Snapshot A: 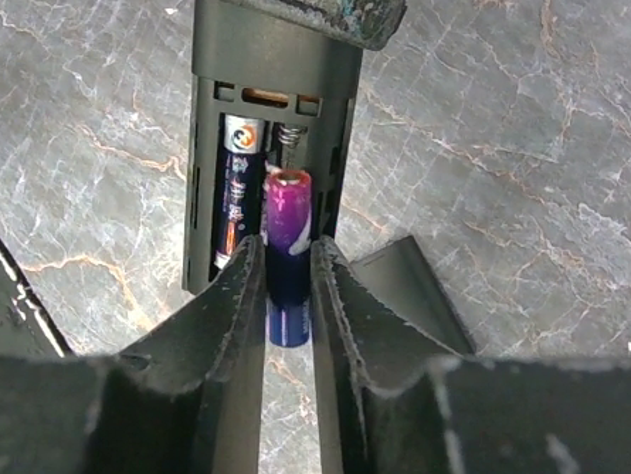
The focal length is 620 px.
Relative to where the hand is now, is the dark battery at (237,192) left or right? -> Left.
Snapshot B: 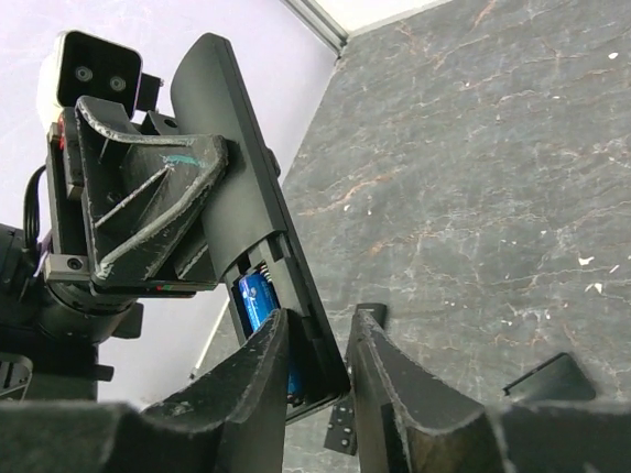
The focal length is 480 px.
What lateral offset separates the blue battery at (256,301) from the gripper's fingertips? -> 22 millimetres to the left.
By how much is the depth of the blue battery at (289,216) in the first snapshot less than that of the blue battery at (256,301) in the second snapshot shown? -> 22 millimetres.
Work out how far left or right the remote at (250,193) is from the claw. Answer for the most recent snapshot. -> 24 millimetres to the left.
